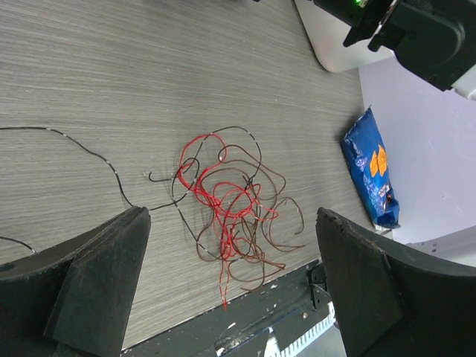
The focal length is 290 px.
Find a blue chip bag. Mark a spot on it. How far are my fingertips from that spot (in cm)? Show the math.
Where the fingertips would meet: at (232, 215), depth ≈ 14.9 cm
Blue chip bag: at (362, 144), depth ≈ 64.1 cm
Forward = object depth − fingertip depth = 64.1 − 14.9 = 49.2 cm
Right of the fingertips ≈ 27.6 cm
Down from the fingertips ≈ -9.6 cm
Straight-line distance = √(forward² + right² + down²) = √(49.2² + 27.6² + (-9.6)²) = 57.2 cm
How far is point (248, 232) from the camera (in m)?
0.42
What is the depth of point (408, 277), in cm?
7.0
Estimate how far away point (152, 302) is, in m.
0.31
